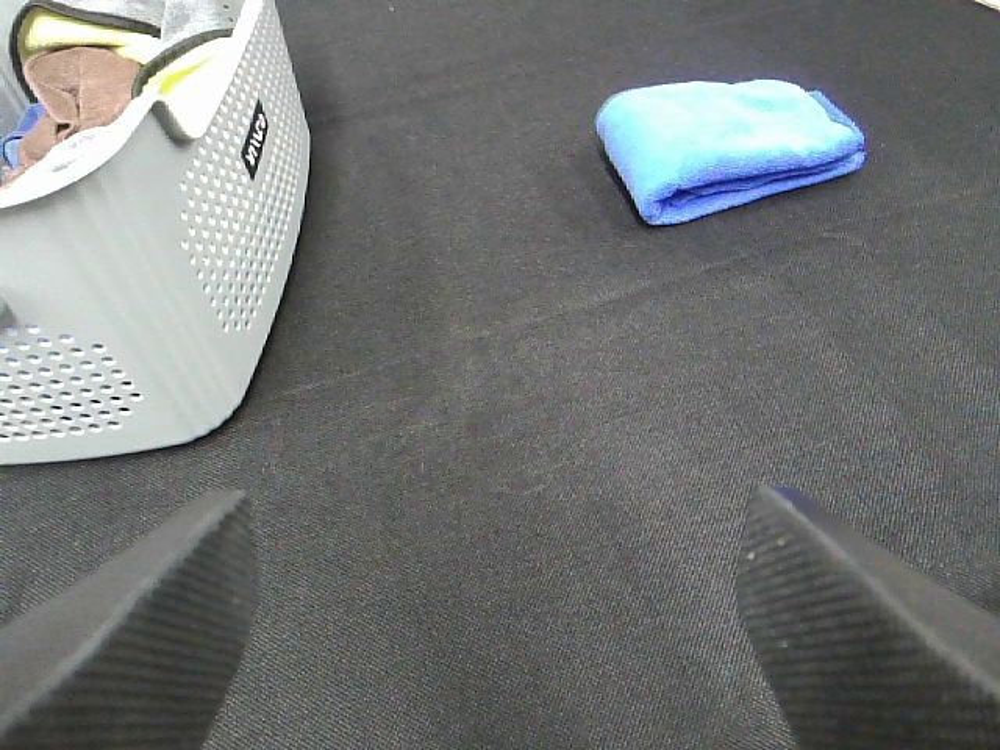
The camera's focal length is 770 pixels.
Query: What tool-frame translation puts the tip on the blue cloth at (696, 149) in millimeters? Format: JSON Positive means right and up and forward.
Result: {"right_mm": 137, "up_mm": 10, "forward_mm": 417}
